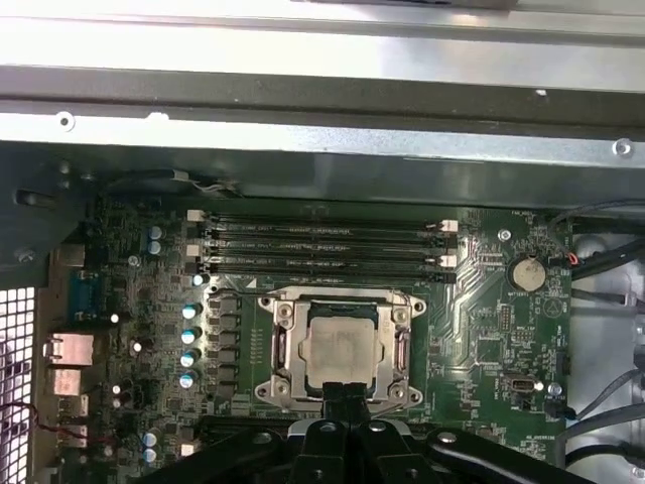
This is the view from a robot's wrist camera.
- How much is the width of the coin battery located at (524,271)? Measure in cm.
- 2.2 centimetres
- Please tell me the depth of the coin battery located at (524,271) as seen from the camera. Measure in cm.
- 24.1 centimetres
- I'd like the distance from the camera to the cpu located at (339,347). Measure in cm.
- 23.7 centimetres
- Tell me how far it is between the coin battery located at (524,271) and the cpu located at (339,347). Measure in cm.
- 12.1 centimetres
